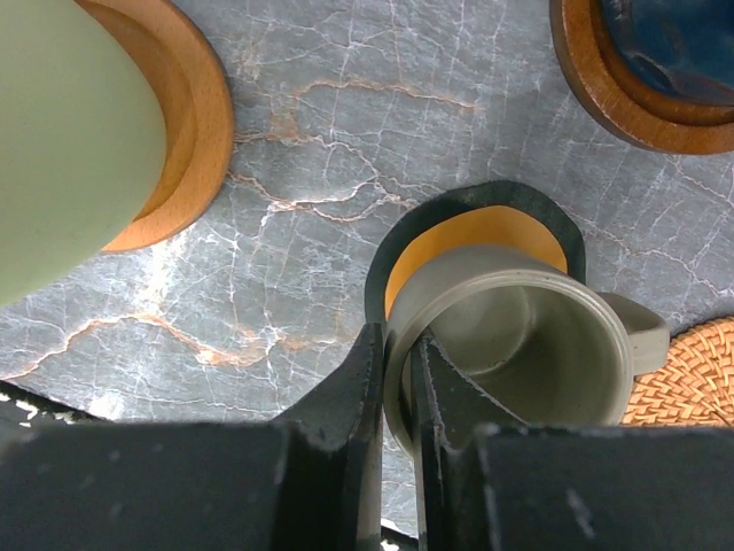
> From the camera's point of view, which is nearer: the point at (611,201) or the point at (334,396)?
the point at (334,396)
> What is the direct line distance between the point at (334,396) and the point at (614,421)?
3.4 inches
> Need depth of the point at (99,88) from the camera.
4.5 inches
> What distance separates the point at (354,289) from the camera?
7.5 inches
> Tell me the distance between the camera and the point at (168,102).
6.6 inches
